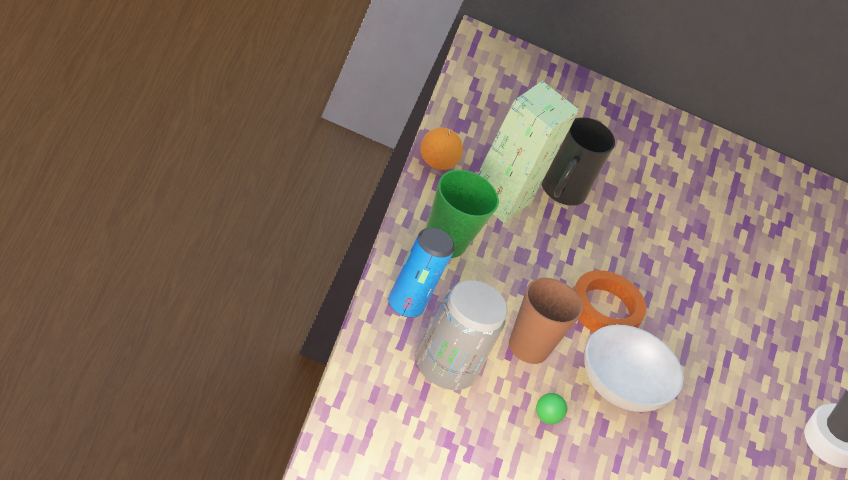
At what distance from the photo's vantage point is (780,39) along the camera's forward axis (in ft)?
14.745

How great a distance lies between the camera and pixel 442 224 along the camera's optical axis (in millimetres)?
4167

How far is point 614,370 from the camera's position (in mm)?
4164

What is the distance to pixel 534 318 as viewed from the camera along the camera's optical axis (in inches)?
159.68

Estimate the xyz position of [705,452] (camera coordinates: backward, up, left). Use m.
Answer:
(-4.119, -0.294, -0.389)

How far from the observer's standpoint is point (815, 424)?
4.182 meters

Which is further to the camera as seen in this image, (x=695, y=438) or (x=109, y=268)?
(x=109, y=268)

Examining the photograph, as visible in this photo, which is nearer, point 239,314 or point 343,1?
point 239,314

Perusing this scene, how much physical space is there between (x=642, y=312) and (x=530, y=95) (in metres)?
0.348

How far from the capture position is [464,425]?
157.48 inches

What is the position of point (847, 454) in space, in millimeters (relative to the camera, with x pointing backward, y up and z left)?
(-4164, -300, -592)

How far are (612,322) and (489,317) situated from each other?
0.989 feet

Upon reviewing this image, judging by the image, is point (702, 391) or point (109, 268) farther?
point (109, 268)

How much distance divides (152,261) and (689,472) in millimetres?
1417

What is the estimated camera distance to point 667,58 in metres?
4.567

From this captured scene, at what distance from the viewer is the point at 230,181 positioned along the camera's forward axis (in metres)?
5.393

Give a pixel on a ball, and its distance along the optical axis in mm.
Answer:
(551, 408), 4024 mm

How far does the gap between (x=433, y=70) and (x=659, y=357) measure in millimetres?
742
